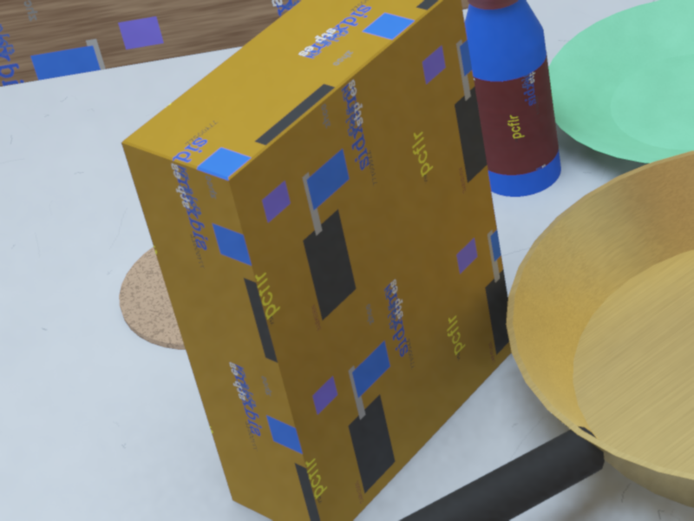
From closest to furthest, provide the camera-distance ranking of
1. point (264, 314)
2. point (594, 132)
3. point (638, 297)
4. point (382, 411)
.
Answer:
point (264, 314), point (382, 411), point (638, 297), point (594, 132)

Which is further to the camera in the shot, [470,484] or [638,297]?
[638,297]

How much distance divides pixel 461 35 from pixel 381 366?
0.494ft

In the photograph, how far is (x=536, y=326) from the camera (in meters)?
0.852

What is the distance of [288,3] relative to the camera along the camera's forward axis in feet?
4.805

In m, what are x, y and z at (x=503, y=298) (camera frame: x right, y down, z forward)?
(0.076, 0.018, 0.862)

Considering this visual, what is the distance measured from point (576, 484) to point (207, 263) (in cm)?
20.7

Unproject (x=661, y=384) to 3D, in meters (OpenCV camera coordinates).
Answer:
(0.148, 0.058, 0.844)

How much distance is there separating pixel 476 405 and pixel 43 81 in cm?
44.6

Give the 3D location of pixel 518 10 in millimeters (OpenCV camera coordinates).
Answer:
(88, -129, 923)

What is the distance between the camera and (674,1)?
1.070m

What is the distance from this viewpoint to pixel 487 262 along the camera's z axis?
841 millimetres

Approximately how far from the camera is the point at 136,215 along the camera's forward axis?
103.3 cm

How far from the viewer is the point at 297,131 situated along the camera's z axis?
2.303 ft

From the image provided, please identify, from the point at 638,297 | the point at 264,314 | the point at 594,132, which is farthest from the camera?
the point at 594,132

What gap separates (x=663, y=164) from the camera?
909 millimetres

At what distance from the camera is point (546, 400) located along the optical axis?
0.789m

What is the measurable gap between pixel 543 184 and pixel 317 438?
26.8 centimetres

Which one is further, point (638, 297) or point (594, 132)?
point (594, 132)

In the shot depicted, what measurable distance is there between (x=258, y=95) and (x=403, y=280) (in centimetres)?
12.0

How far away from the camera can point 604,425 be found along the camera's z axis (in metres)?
0.829

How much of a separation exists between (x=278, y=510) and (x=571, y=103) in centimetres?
32.7

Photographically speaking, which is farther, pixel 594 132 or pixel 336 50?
pixel 594 132
